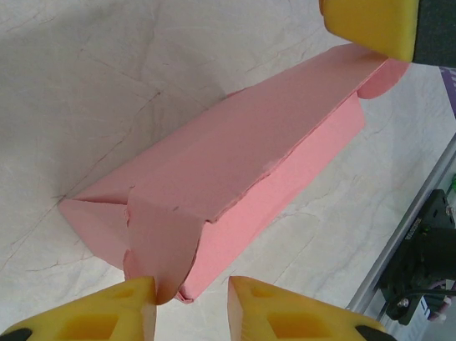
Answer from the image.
Q1. Estimate the sideways and vertical offset of the pink box at (x=172, y=217) from the gripper's line of sight. (Unit: mm) A rough figure will do. Number only. Count right and up as positive.
A1. (-5, +20)

